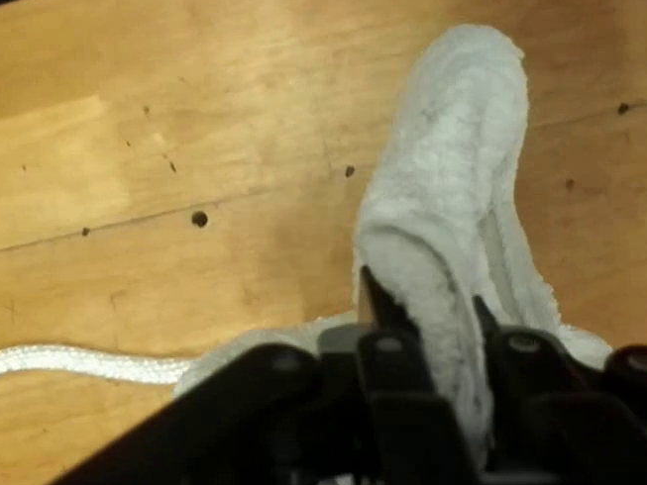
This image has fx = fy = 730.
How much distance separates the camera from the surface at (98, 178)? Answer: 423 mm
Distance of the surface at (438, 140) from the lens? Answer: 166 mm
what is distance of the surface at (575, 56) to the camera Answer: 391 mm
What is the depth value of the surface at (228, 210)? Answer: 416 mm
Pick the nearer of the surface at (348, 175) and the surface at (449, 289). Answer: The surface at (449, 289)
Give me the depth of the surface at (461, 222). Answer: 159 mm
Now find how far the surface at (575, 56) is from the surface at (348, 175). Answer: 135 mm
